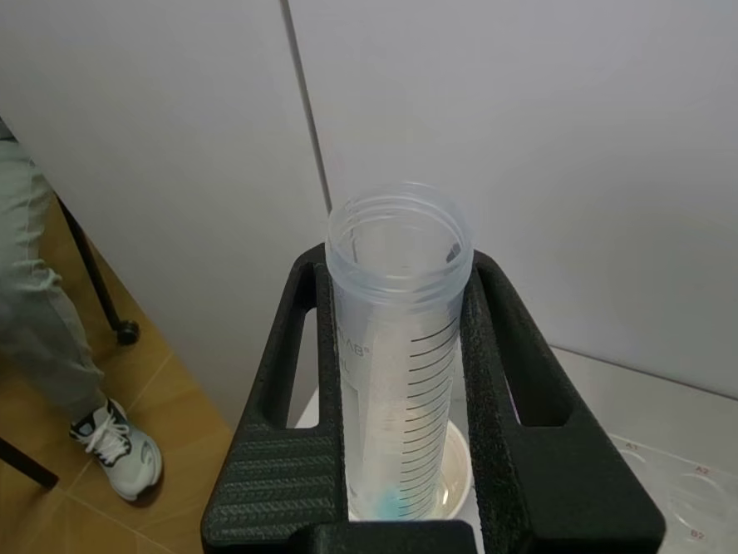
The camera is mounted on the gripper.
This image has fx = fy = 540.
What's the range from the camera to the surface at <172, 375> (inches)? 55.3 inches
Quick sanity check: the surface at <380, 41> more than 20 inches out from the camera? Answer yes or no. no
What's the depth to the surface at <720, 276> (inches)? 13.2 inches
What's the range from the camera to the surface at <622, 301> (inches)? 15.2 inches
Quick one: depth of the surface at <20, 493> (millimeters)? 1255 millimeters
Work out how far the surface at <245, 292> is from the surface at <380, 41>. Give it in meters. 0.413 meters
